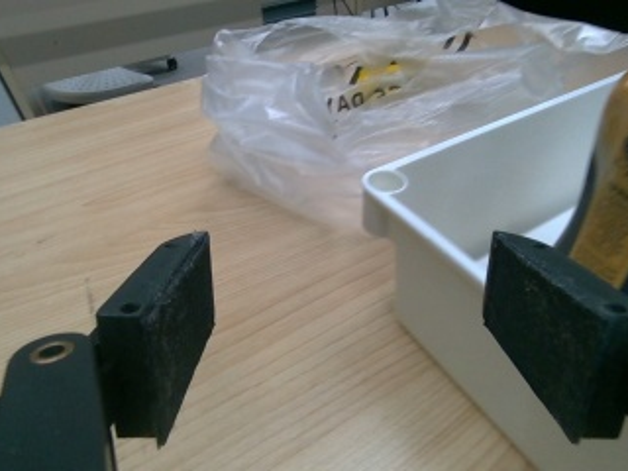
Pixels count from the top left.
Distance from the surface at <232, 313> to the surface at <314, 144>? Give it in cm. Tell me briefly. Answer: Straight line: 10.1 cm.
How far is the surface at <495, 367> from where the picture was taken? Give it in cm. Answer in a sentence. Answer: That's 16.3 cm.
In this photo, does the surface at <607, 342> lie less than 20 cm from the point the shot was taken from? Reply YES or NO. Answer: YES.
How far from the camera would you say the surface at <116, 373> is? Give it in cm. Tell me briefly. Answer: Approximately 6.8 cm.
What's the spatial distance between the surface at <128, 369> and the surface at <607, 342>? Give it in cm. Tell me briefly. Answer: Roughly 7.5 cm.
Seen from the camera, which is farther off, the surface at <260, 48> or the surface at <314, 144>? Tell me briefly. Answer: The surface at <260, 48>, by depth.
Is the surface at <232, 313> more remote from the camera than the surface at <128, 369>? Reply YES or NO. Answer: YES.
